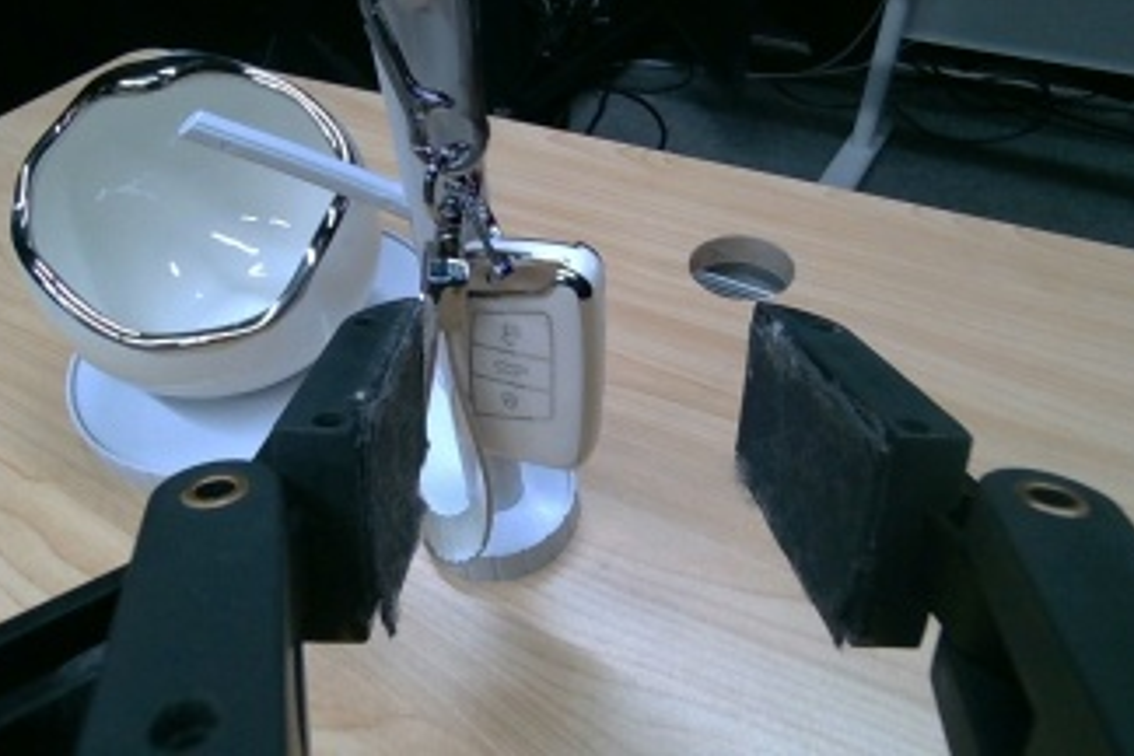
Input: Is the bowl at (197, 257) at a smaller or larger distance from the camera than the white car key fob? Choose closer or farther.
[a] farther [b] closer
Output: [a] farther
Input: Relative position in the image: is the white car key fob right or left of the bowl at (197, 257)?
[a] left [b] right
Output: [b] right
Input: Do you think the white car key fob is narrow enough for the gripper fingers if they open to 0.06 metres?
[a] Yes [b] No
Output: [a] Yes
